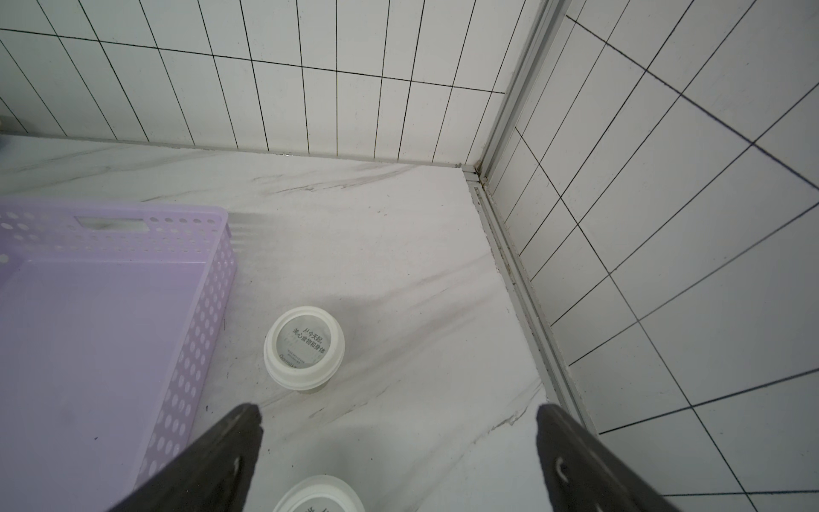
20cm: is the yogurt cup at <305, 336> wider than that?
no
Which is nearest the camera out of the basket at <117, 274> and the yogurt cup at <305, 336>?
Pretty sure it's the yogurt cup.
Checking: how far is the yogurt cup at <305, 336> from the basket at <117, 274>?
About 0.27m, straight-line.
